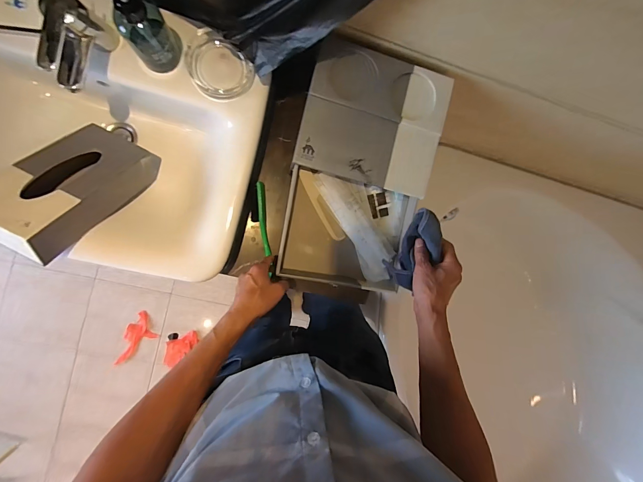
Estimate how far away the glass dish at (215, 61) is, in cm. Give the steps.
Endpoints: (188, 45), (247, 91)
Real size: about 12.7 cm
Apparent size = sqrt((247 - 188)^2 + (91 - 45)^2) = 75 px
Focal length: about 320 px
Depth = focal length * real size / apparent size = 320 * 12.7 / 75 = 54.2 cm
